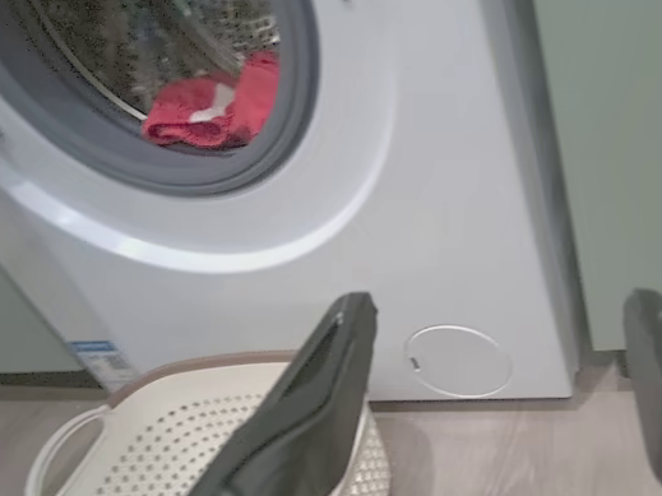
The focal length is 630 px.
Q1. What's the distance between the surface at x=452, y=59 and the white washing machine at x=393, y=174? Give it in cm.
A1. approx. 12.0 cm

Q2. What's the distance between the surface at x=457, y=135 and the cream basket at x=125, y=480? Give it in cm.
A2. approx. 52.5 cm

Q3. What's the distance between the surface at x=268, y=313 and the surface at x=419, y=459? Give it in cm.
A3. approx. 23.8 cm

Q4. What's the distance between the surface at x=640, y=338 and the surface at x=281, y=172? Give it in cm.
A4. approx. 55.0 cm

